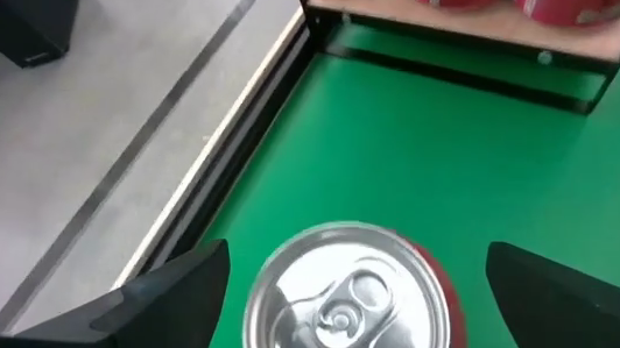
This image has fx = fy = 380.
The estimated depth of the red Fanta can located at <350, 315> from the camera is 12.5 centimetres.
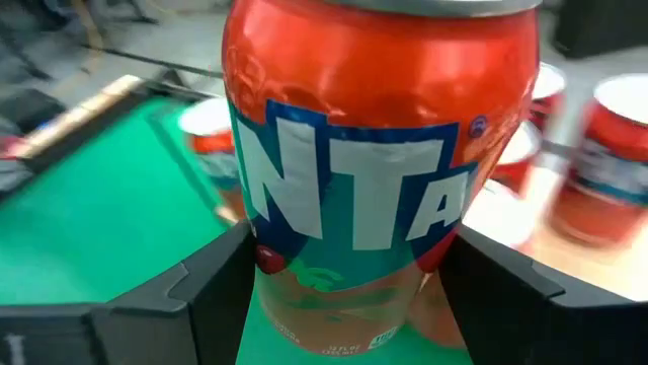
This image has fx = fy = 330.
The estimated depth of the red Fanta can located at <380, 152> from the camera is 5.6 centimetres.
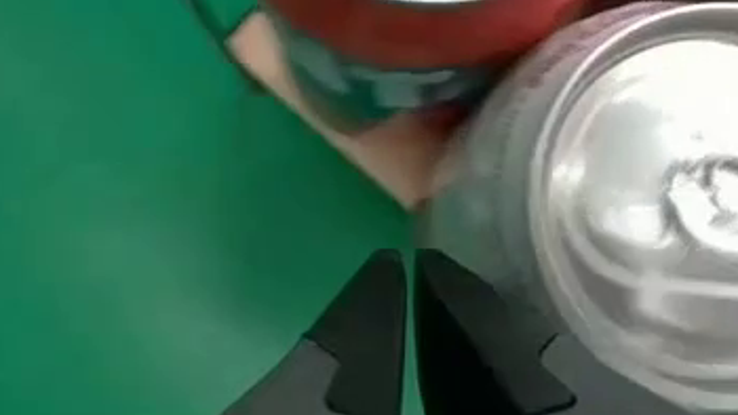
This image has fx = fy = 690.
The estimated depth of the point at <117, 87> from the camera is 25.9 centimetres.
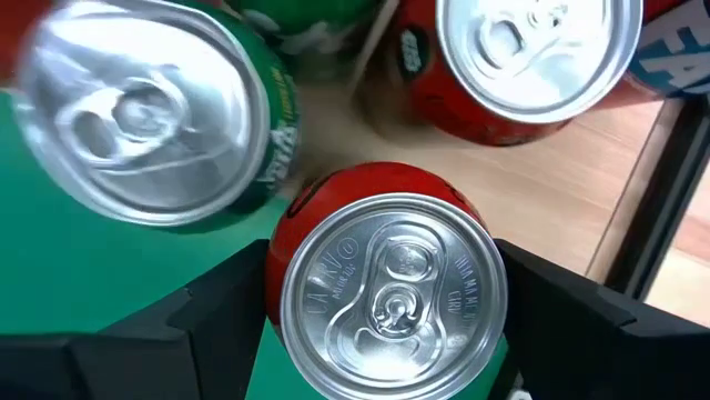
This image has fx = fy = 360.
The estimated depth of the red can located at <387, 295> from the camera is 8.6 centimetres.
